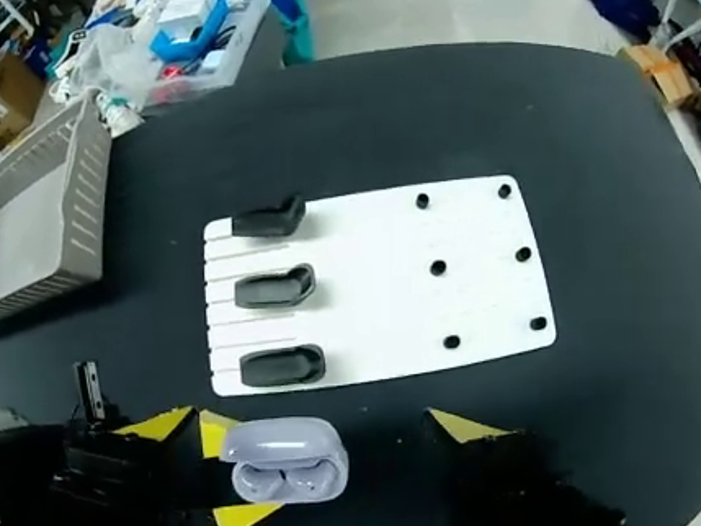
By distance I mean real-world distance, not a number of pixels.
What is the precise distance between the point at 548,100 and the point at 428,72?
0.15 metres

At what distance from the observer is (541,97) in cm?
34.0

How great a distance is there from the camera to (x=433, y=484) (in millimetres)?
240

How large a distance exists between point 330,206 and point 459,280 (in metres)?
0.13

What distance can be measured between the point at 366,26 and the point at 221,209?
161.3 centimetres

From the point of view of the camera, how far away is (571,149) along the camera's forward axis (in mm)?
318

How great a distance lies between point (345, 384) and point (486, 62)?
0.40 meters

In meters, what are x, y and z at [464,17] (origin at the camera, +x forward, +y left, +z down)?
(1.444, -0.655, -1.329)

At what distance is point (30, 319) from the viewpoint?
12.07 inches

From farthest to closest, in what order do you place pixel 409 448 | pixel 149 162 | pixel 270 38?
pixel 270 38, pixel 149 162, pixel 409 448

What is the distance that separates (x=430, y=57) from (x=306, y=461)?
428 millimetres

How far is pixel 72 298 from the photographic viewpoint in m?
0.31

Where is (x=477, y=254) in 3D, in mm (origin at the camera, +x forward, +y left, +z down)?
(283, -110, -9)

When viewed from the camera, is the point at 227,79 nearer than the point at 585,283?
No

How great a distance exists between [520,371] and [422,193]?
17.5cm

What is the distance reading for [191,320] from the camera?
0.957ft

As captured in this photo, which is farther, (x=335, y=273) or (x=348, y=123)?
(x=348, y=123)

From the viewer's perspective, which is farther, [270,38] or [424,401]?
[270,38]

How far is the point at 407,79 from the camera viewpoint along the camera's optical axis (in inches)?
13.91

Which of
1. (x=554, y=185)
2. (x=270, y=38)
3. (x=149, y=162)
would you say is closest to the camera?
(x=554, y=185)

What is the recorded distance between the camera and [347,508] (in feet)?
0.78

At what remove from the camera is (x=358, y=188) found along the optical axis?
31.6cm

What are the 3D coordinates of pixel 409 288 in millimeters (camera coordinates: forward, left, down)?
(280, -48, 20)
